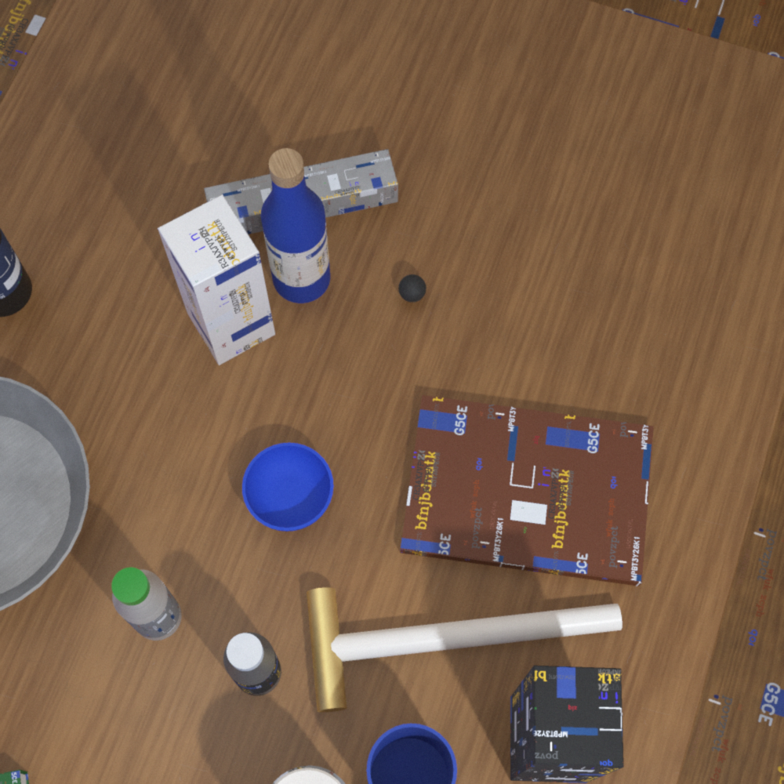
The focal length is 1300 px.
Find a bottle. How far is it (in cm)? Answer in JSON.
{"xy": [295, 231], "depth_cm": 119.9}
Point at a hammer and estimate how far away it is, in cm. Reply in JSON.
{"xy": [430, 637], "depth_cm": 119.7}
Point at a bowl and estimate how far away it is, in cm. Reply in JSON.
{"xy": [288, 487], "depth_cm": 126.8}
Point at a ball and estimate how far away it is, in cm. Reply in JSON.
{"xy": [412, 288], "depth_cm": 131.6}
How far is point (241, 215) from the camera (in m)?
1.33
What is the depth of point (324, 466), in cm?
125.0
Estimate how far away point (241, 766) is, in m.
1.18
